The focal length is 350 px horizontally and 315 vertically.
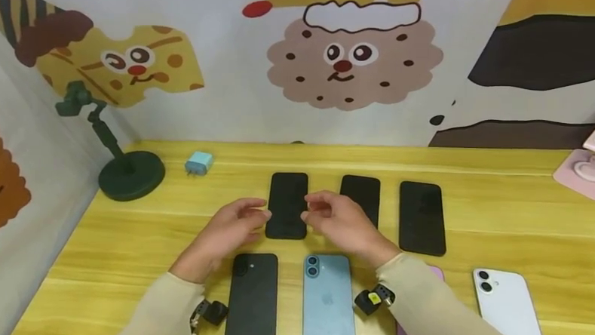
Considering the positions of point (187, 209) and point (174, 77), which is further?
point (187, 209)

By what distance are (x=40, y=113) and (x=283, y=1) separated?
0.409 metres

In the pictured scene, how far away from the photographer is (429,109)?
64.7 centimetres

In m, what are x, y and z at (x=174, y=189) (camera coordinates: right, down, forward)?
(-0.242, 0.048, 0.693)

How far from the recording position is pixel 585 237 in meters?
0.615

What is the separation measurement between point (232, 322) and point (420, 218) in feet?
1.717

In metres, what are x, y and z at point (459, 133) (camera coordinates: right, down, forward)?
(0.325, -0.076, 0.724)

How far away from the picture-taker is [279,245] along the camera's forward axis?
0.607m

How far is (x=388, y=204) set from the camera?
2.169ft

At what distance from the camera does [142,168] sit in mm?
698

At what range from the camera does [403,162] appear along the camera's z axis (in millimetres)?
718

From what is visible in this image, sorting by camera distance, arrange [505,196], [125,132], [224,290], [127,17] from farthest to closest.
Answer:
1. [125,132]
2. [505,196]
3. [224,290]
4. [127,17]

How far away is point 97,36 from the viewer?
490mm

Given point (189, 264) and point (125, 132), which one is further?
point (125, 132)

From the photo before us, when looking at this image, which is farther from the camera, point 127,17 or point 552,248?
point 552,248

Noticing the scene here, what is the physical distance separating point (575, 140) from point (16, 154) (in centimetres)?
97.5

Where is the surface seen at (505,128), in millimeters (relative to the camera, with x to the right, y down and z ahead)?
(405, -86, 703)

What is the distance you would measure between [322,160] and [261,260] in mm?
251

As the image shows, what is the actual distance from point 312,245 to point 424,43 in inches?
15.44

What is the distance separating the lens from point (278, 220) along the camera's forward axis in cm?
93.6

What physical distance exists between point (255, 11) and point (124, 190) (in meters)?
0.460

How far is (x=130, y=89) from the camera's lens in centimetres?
60.5

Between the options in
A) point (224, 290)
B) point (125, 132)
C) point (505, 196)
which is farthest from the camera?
point (125, 132)
